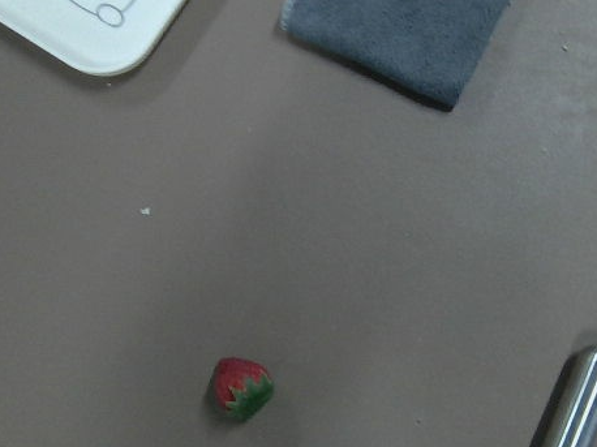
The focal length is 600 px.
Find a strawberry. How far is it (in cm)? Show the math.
Position in the image: (241, 383)
Opposite edges: (218, 363), (261, 406)
Size in the image = √((261 - 218)² + (406 - 363)²) = 61 px
True size ≈ 3.5 cm
Distance = focal length · true size / size in the image = 600 · 3.5 / 61 = 34.4 cm
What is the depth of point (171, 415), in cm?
35.0
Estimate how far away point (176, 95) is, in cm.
37.2
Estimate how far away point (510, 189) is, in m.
0.368
